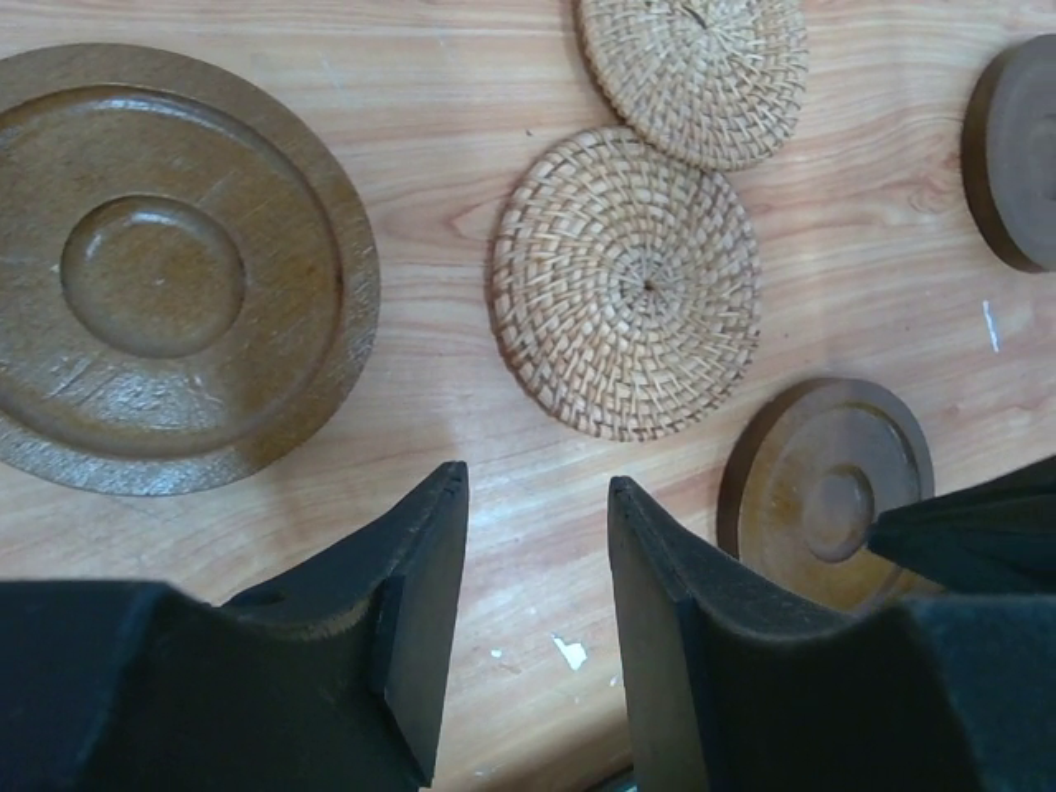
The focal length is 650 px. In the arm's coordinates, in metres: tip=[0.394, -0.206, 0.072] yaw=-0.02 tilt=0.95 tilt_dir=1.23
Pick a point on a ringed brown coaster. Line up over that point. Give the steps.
Ringed brown coaster: at (188, 259)
Where the gripper would land: (464, 462)
Offset right in the image ≈ -0.077 m
Offset up in the image ≈ 0.053 m
Image right, in the arm's axes = (cos(yaw), sin(yaw)) = (cos(-0.02), sin(-0.02)) = (1.000, -0.020)
Image up, in the arm's axes = (-sin(yaw), cos(yaw)) = (0.020, 1.000)
Move = offset right * image right + offset up * image up = -0.077 * (1.000, -0.020) + 0.053 * (0.020, 1.000) = (-0.076, 0.055) m
New position = tip + move = (0.394, -0.206) + (-0.076, 0.055) = (0.318, -0.151) m
Length of the move = sqrt((-0.076)^2 + 0.055^2) = 0.094 m
Lined up before moving (within 0.02 m)? 0.094 >= 0.02, so no
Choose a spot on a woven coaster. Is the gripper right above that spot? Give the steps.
Woven coaster: at (624, 276)
Where the gripper would land: (464, 462)
Offset right in the image ≈ 0.053 m
Offset up in the image ≈ 0.063 m
Image right, in the arm's axes = (cos(yaw), sin(yaw)) = (cos(-0.02), sin(-0.02)) = (1.000, -0.020)
Image up, in the arm's axes = (-sin(yaw), cos(yaw)) = (0.020, 1.000)
Move = offset right * image right + offset up * image up = 0.053 * (1.000, -0.020) + 0.063 * (0.020, 1.000) = (0.054, 0.062) m
New position = tip + move = (0.394, -0.206) + (0.054, 0.062) = (0.448, -0.144) m
Length of the move = sqrt(0.054^2 + 0.062^2) = 0.082 m
Lined up (within 0.02 m)? 0.082 >= 0.02, so no
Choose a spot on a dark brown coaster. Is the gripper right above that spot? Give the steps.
Dark brown coaster: at (1010, 124)
Where the gripper would land: (464, 462)
Offset right in the image ≈ 0.249 m
Offset up in the image ≈ 0.151 m
Image right, in the arm's axes = (cos(yaw), sin(yaw)) = (cos(-0.02), sin(-0.02)) = (1.000, -0.020)
Image up, in the arm's axes = (-sin(yaw), cos(yaw)) = (0.020, 1.000)
Move = offset right * image right + offset up * image up = 0.249 * (1.000, -0.020) + 0.151 * (0.020, 1.000) = (0.252, 0.146) m
New position = tip + move = (0.394, -0.206) + (0.252, 0.146) = (0.646, -0.060) m
Length of the move = sqrt(0.252^2 + 0.146^2) = 0.291 m
Lined up (within 0.02 m)? 0.291 >= 0.02, so no
